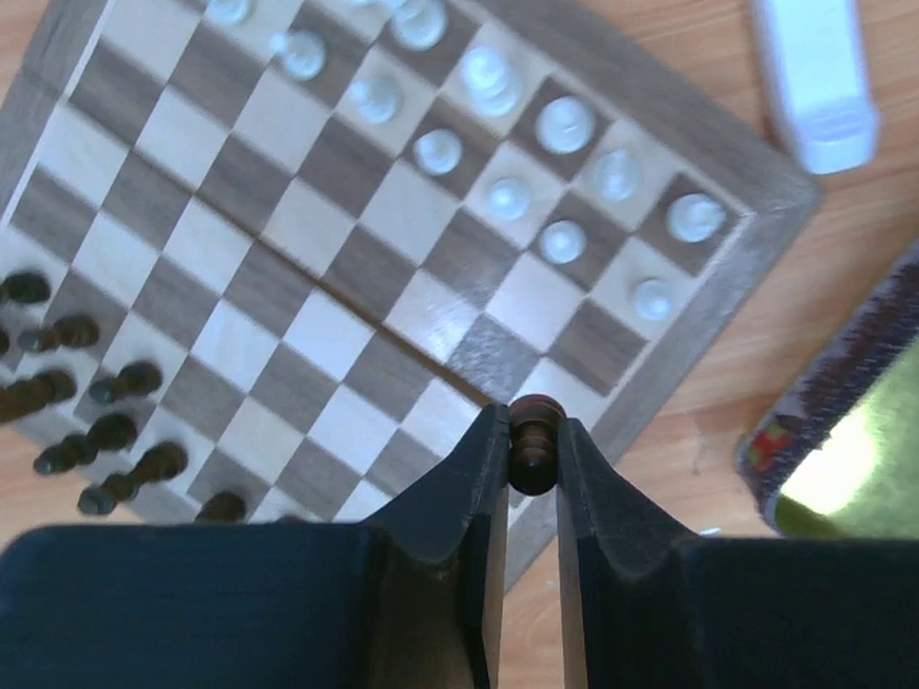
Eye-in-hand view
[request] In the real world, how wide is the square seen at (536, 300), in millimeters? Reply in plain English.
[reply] The square seen at (536, 300) is roughly 29 millimeters across.
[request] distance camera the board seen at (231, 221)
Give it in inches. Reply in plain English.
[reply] The z-distance from the camera to the board seen at (231, 221) is 9.9 inches.
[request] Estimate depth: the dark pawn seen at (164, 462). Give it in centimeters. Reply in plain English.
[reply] The distance between the lens and the dark pawn seen at (164, 462) is 26.5 centimeters.
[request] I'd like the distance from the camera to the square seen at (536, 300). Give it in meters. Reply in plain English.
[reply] From the viewpoint of this photo, the square seen at (536, 300) is 0.249 meters away.
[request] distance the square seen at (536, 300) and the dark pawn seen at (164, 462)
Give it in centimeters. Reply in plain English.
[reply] The distance of the square seen at (536, 300) from the dark pawn seen at (164, 462) is about 17.5 centimeters.
